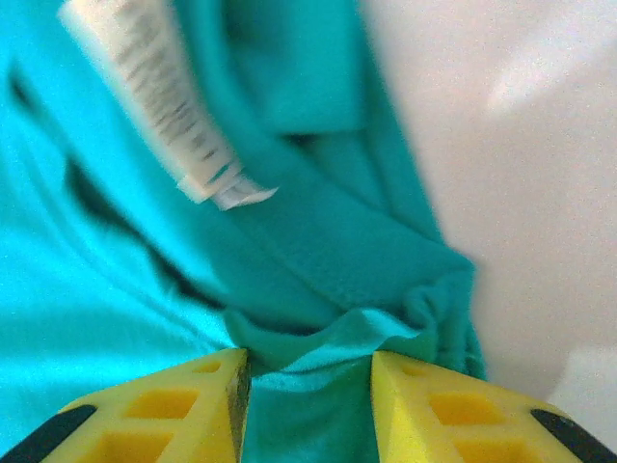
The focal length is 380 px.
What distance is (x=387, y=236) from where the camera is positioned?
0.314 ft

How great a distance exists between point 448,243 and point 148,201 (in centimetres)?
7.9

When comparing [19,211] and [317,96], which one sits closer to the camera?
[317,96]

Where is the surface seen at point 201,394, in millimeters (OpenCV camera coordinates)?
(-19, 30, 69)

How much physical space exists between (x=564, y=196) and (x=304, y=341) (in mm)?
67

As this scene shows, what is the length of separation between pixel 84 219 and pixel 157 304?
3.5 cm

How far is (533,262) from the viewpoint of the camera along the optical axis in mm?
79

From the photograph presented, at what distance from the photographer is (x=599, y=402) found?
3.02 inches

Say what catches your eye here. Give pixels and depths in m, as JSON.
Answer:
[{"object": "white care label", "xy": [154, 106], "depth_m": 0.090}]

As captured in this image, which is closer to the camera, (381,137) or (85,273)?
(381,137)

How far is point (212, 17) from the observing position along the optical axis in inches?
3.65

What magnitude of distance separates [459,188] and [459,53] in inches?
1.10

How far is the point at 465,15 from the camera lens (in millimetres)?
76

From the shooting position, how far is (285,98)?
9.4 centimetres

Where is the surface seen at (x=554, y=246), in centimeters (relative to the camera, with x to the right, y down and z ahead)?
(5.1, 0.3, 7.7)

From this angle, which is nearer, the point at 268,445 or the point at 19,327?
the point at 268,445

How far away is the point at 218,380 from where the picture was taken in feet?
0.241

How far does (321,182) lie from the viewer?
0.096 metres
